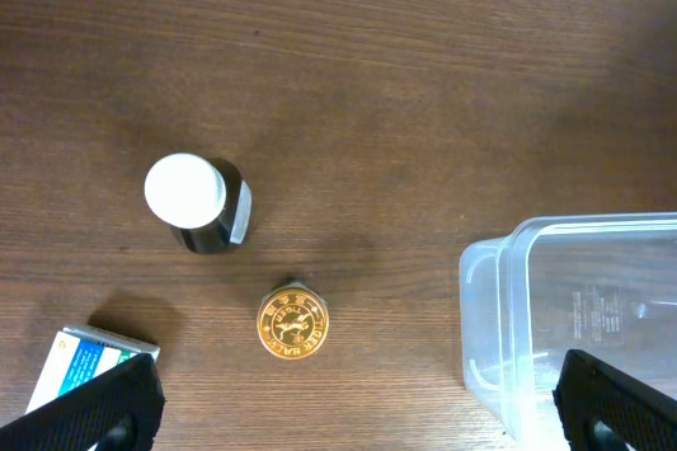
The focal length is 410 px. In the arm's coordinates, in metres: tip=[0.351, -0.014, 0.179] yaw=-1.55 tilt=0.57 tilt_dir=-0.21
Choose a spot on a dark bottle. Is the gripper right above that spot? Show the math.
Dark bottle: at (197, 189)
Spot straight below the gripper: (323, 313)
Error right in the picture ≈ -0.057 m
Error up in the picture ≈ 0.056 m
Picture right, in the arm's axes = (cos(yaw), sin(yaw)) = (cos(-1.55), sin(-1.55)) = (0.021, -1.000)
Picture up, in the arm's axes = (-sin(yaw), cos(yaw)) = (1.000, 0.021)
Move = error right × picture right + error up × picture up = -0.057 × (0.021, -1.000) + 0.056 × (1.000, 0.021) = (0.055, 0.058) m
New position = tip + move = (0.351, -0.014) + (0.055, 0.058) = (0.406, 0.044) m
Length of the move = √(0.055² + 0.058²) = 0.080 m
Lined up (within 0.02 m)? 0.080 ≥ 0.02, so no
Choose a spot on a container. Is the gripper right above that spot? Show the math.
Container: at (606, 285)
Spot straight below the gripper: (323, 313)
Error right in the picture ≈ 0.222 m
Error up in the picture ≈ 0.015 m
Picture right, in the arm's axes = (cos(yaw), sin(yaw)) = (cos(-1.55), sin(-1.55)) = (0.021, -1.000)
Picture up, in the arm's axes = (-sin(yaw), cos(yaw)) = (1.000, 0.021)
Move = error right × picture right + error up × picture up = 0.222 × (0.021, -1.000) + 0.015 × (1.000, 0.021) = (0.020, -0.222) m
New position = tip + move = (0.351, -0.014) + (0.020, -0.222) = (0.371, -0.236) m
Length of the move = √(0.020² + (-0.222)²) = 0.223 m
Lined up (within 0.02 m)? 0.223 ≥ 0.02, so no
